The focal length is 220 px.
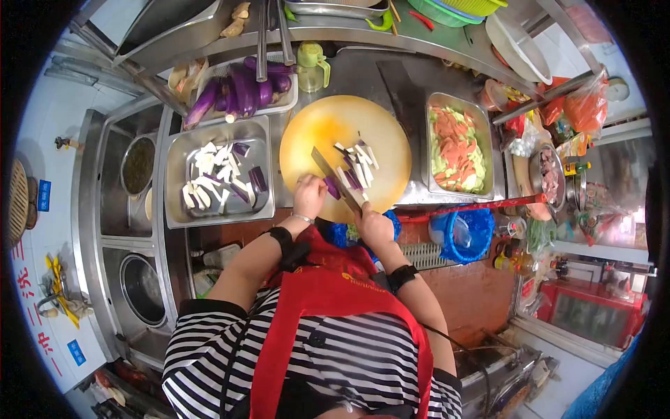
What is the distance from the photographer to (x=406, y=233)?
1.439 m

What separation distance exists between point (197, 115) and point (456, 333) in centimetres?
219.4

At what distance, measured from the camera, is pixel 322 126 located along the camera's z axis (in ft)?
1.840

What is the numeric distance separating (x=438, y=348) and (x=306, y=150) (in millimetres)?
538

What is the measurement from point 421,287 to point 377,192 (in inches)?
11.11

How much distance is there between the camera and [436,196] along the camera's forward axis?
64.1 cm

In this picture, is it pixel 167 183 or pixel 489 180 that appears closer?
pixel 167 183

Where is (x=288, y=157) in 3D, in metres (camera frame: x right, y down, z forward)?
(-0.128, -0.148, 0.551)

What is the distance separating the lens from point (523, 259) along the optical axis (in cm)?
124.3

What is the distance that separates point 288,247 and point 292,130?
324 millimetres

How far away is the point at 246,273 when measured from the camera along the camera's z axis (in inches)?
12.51

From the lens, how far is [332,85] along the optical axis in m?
0.589

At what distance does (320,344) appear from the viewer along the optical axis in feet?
0.625

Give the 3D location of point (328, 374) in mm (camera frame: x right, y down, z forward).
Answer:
(-7, 150, 157)

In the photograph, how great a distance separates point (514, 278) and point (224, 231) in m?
2.711

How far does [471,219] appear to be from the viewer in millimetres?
1261

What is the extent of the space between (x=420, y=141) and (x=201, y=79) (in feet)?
2.396

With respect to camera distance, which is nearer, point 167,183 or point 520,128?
point 167,183

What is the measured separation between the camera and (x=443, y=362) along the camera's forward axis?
24.5cm

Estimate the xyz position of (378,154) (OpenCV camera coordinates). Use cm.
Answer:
(11.7, -16.1, 57.2)

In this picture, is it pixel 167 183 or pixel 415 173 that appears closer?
pixel 167 183
